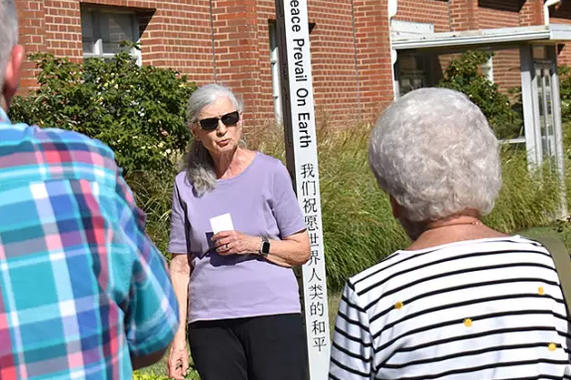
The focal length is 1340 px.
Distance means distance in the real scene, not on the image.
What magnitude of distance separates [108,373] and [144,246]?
0.25m

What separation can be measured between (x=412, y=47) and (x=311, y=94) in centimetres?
1474

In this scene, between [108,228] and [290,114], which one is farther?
[290,114]

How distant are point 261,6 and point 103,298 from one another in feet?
49.7

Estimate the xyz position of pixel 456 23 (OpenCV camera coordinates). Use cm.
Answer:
(317, -310, 2486)

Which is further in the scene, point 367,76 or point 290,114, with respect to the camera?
point 367,76

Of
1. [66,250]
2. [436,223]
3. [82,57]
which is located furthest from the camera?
[82,57]

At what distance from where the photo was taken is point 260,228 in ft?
18.8

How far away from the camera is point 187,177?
5.90 meters

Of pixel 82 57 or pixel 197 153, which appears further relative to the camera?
pixel 82 57

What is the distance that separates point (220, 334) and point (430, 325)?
2.76m

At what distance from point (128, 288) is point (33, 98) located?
9245mm

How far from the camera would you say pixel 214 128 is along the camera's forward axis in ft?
18.9

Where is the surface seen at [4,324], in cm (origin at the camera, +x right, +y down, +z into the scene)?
(-50, 24, 239)

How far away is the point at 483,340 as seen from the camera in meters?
2.99

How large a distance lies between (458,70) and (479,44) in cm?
100

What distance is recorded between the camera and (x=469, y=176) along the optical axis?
10.1ft

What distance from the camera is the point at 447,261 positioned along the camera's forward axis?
9.91ft

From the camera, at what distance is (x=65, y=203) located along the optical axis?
2.45 m

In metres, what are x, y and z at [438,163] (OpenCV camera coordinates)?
(0.35, -0.06, 3.08)

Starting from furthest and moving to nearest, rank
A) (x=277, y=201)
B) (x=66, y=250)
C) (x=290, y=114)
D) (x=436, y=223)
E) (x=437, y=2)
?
1. (x=437, y=2)
2. (x=290, y=114)
3. (x=277, y=201)
4. (x=436, y=223)
5. (x=66, y=250)

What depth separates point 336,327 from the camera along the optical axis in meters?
3.09

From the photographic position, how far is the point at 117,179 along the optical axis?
100 inches
